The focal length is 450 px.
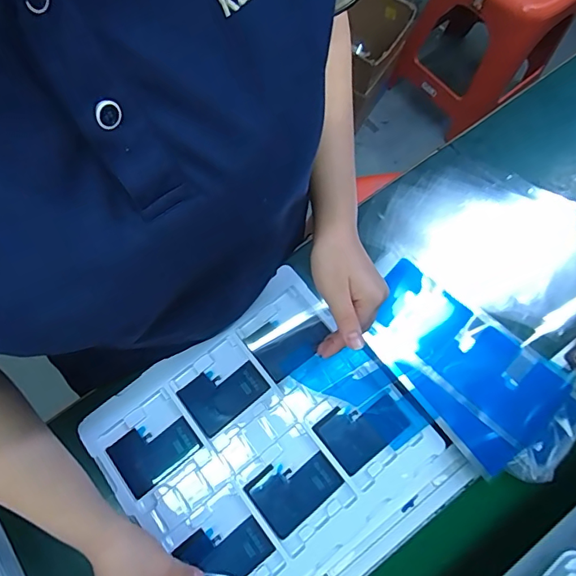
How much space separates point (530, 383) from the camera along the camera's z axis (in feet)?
1.71

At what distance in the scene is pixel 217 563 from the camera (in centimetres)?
48.3

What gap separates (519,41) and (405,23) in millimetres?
297

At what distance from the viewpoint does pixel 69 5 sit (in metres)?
0.15

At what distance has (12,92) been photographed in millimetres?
158

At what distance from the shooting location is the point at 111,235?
8.52 inches

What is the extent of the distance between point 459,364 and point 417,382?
5.5cm

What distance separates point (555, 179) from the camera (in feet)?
2.08

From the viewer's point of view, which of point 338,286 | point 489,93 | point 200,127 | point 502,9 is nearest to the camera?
point 200,127

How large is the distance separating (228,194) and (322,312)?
34.3 cm

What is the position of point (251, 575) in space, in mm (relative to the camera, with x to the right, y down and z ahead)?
(-40, 301, 486)

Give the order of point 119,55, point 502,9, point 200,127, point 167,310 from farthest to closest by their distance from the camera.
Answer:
point 502,9
point 167,310
point 200,127
point 119,55

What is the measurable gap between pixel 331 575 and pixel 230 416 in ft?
0.64

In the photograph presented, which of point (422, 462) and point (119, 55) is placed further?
point (422, 462)

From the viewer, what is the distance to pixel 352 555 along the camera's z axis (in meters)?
0.51

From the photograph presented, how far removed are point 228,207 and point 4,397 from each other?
0.28 metres

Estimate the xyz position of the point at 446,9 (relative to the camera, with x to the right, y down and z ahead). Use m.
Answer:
(0.435, -0.772, 1.240)

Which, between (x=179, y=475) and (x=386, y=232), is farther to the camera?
(x=386, y=232)

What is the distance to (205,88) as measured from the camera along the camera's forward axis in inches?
7.73

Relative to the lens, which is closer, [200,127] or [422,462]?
[200,127]

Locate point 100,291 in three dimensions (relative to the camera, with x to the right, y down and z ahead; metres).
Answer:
(-0.100, 0.002, 0.234)

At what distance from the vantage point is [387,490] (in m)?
0.51

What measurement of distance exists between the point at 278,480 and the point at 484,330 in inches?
11.42
